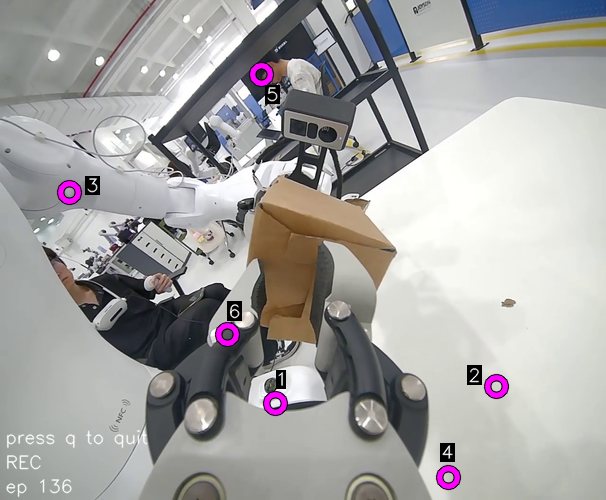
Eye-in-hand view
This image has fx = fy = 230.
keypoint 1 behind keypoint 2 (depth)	40.1 centimetres
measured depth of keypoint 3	36.5 centimetres
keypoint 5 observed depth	157.6 centimetres
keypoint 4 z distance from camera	18.9 centimetres
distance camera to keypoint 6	8.0 centimetres
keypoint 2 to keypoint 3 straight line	63.3 centimetres
